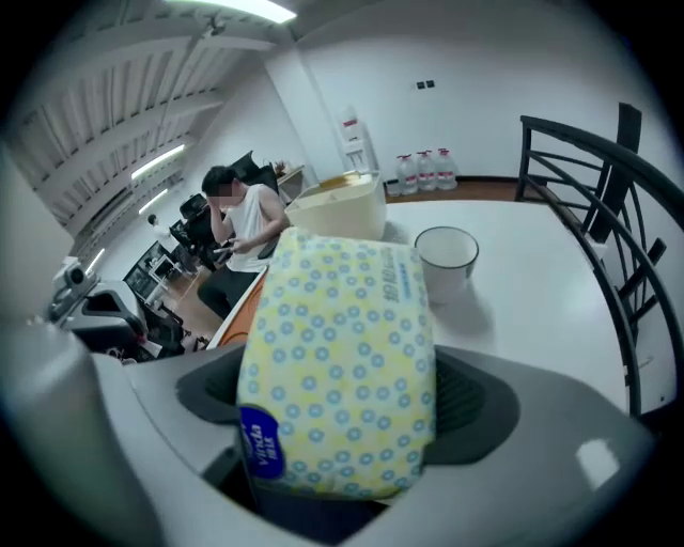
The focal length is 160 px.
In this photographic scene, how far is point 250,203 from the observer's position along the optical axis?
709 mm

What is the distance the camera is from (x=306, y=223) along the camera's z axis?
1.104ft

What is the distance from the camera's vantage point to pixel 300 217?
0.327 m

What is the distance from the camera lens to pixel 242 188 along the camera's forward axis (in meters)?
0.693

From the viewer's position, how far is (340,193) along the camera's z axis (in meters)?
0.362

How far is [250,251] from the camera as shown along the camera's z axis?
75.0 cm

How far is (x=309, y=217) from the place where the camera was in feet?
1.061

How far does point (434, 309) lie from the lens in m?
0.211

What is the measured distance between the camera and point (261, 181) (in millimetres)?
812
